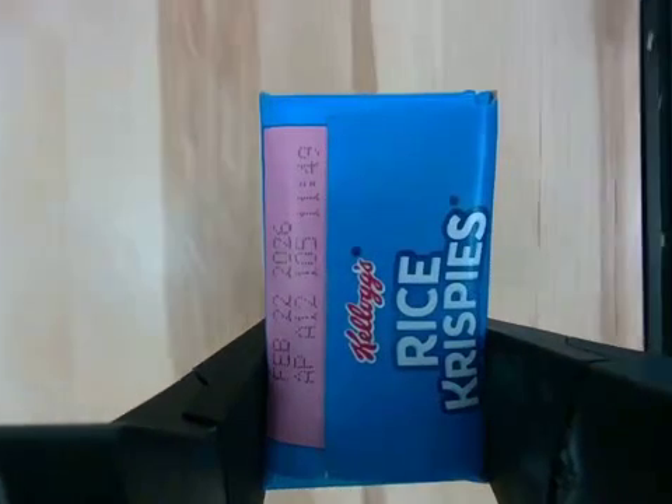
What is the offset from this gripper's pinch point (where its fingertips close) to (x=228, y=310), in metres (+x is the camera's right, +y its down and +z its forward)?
(-0.056, 0.007, 0.101)

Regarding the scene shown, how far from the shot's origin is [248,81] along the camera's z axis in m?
0.209

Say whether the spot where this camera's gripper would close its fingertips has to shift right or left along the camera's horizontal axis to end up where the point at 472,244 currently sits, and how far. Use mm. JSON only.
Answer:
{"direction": "right", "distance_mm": 18}

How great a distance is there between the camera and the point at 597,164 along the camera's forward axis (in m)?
0.229

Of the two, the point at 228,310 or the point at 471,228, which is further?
the point at 228,310

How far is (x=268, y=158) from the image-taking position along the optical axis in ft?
0.265

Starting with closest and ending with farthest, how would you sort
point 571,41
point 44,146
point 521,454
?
point 521,454 < point 44,146 < point 571,41

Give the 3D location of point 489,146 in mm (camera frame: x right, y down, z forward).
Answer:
(27, -19, 81)

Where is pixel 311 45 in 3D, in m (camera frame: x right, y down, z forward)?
(-0.012, -0.096, 0.212)

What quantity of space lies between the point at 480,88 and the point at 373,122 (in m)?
0.166

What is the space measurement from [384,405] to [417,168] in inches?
1.71

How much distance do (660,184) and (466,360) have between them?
210 millimetres

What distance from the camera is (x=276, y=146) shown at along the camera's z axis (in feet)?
0.262

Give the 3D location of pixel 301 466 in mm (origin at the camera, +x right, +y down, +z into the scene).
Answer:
(-6, 40, 83)

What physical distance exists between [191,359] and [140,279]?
0.144ft

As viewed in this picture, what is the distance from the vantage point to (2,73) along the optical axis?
7.72 inches

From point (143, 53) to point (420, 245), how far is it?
183 mm

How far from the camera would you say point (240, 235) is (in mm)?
210

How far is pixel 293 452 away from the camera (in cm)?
8.3

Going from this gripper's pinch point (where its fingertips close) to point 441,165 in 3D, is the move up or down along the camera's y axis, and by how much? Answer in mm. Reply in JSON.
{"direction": "up", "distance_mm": 35}

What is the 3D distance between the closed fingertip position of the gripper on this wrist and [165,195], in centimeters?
13.6

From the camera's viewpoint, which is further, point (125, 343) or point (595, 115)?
point (595, 115)

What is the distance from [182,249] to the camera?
20.8cm

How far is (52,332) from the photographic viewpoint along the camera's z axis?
20.1 centimetres

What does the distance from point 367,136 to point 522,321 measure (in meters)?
0.180

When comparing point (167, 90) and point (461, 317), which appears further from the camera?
point (167, 90)

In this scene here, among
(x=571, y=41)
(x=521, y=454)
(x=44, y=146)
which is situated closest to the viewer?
(x=521, y=454)
